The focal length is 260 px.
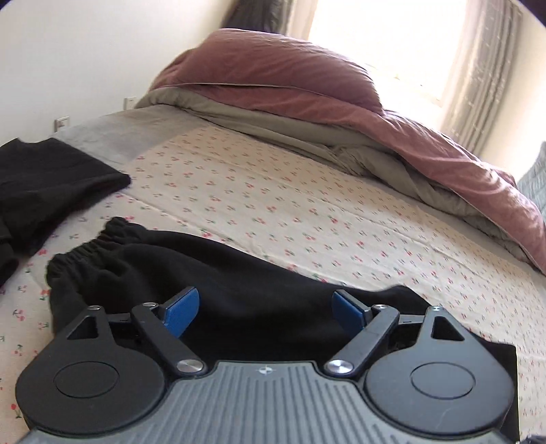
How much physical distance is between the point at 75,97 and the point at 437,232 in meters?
1.44

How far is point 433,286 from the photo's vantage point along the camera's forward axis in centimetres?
31.9

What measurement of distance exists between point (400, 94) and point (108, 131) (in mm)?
2450

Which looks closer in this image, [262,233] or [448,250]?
[262,233]

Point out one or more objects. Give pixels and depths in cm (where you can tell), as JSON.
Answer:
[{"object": "pants", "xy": [239, 273]}, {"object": "bright curtained window", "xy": [392, 34]}, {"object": "gathered cuffs", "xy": [85, 253], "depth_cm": 16.1}]

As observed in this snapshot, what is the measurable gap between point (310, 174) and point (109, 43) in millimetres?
1225

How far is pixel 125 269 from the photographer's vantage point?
6.12 inches

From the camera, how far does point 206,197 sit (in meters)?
0.36

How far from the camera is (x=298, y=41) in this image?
620 millimetres

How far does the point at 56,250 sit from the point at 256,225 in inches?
10.13

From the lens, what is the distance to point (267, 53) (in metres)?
0.59

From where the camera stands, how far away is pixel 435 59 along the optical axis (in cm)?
159.3

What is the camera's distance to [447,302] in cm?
29.6

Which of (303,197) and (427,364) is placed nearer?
(427,364)

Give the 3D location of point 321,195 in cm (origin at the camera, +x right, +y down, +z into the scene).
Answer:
(10.3, -6.8, 44.5)

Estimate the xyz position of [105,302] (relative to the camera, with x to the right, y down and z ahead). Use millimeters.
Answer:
(-102, 44, 137)

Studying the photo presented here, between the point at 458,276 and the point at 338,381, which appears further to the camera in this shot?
the point at 458,276

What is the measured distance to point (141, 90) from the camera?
1.20m
